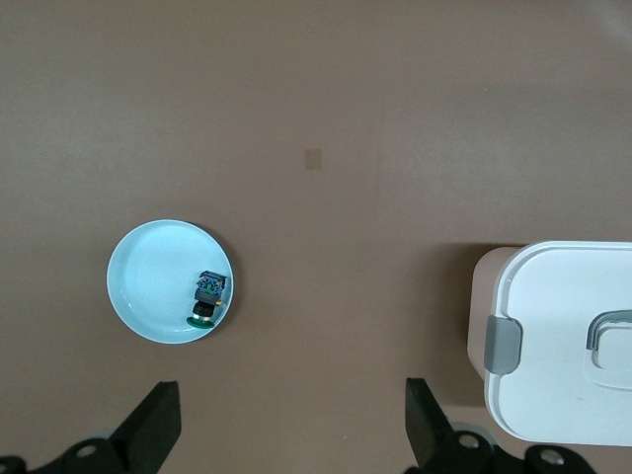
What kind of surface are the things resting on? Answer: They are resting on a plain, smooth brownish surface.
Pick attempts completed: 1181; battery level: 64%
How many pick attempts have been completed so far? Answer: 1181 pick attempts
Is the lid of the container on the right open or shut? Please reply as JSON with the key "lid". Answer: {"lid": "shut"}
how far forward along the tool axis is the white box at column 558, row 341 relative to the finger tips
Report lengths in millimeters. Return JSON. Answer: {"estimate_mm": 259}
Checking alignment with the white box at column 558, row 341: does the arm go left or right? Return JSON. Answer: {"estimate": "right"}
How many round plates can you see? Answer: There is one round plate.
